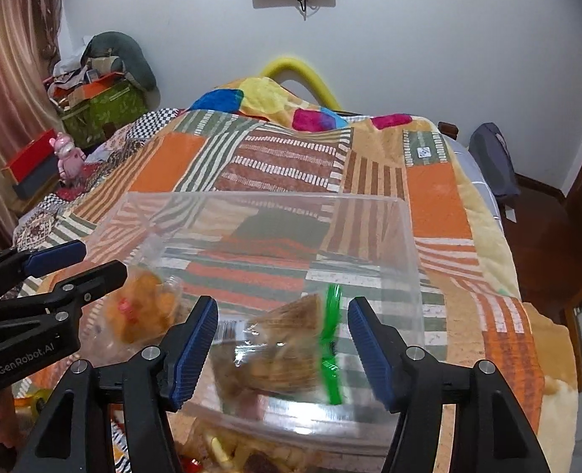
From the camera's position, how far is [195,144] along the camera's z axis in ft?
1.671

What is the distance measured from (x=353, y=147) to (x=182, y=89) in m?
1.381

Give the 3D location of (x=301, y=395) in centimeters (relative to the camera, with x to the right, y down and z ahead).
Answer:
(0.8, 10.1, 14.3)

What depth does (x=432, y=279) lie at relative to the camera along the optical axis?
0.227 m

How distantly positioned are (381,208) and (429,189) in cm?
29.5

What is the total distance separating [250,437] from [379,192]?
1.323ft

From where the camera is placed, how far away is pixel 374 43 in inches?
38.54

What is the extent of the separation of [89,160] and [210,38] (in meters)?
0.917

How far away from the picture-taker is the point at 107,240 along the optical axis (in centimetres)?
19.9

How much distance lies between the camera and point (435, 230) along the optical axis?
1.127ft

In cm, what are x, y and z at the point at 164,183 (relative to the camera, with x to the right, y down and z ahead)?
(-24.4, -10.3, 45.6)

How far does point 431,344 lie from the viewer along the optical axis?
0.530 feet

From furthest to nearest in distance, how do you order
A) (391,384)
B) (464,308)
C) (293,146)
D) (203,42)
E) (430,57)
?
(203,42), (430,57), (293,146), (464,308), (391,384)

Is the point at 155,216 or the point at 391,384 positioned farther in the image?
the point at 155,216

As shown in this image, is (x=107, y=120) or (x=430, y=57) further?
(x=107, y=120)

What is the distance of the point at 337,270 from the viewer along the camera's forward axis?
0.221 metres

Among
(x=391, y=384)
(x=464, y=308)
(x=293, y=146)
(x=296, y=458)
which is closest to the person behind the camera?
(x=391, y=384)

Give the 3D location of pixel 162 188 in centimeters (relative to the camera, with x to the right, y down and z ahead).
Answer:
(-24.6, -9.3, 45.1)

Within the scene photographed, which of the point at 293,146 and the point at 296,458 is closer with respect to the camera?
the point at 296,458

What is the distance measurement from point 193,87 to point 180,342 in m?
1.651

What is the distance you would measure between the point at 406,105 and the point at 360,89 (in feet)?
0.878

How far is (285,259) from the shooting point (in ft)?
0.779

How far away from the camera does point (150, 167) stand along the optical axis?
0.480 meters
